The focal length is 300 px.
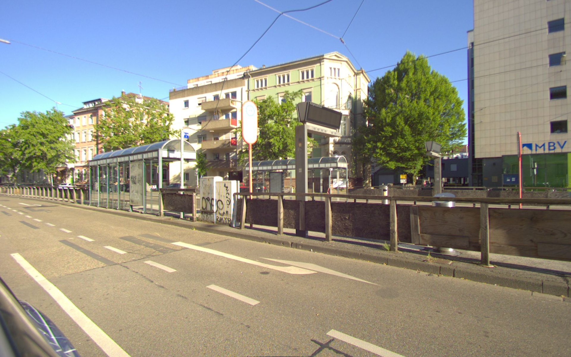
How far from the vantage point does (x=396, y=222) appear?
18.0 ft

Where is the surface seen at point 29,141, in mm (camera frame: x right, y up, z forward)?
(-42790, 6026, 50523)

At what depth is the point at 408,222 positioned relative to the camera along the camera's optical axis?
5.41 meters

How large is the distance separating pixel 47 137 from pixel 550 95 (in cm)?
7229

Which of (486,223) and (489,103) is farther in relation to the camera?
(489,103)

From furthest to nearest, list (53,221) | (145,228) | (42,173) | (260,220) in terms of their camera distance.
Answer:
(42,173) → (53,221) → (145,228) → (260,220)

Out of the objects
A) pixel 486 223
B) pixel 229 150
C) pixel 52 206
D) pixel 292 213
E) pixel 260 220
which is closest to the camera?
pixel 486 223

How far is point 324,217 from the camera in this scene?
21.9 feet

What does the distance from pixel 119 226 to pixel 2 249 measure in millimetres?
3299

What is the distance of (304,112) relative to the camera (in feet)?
23.6

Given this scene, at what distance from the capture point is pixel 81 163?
59.5m

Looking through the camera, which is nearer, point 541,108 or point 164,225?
point 164,225

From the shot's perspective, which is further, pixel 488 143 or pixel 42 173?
pixel 42 173

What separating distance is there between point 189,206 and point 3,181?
3728 inches

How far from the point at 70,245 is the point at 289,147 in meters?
24.1

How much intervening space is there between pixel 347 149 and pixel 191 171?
23915mm

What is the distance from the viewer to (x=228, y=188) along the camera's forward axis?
8.76m

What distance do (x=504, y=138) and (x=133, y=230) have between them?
3713cm

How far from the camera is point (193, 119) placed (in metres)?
45.3

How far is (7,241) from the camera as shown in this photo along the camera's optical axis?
7.60 metres

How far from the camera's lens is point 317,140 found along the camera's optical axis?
36.0 metres

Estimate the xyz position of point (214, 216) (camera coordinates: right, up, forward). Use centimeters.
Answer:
(-207, -116, 921)

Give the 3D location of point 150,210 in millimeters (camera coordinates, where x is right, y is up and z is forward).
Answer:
(-6429, -1590, 14550)
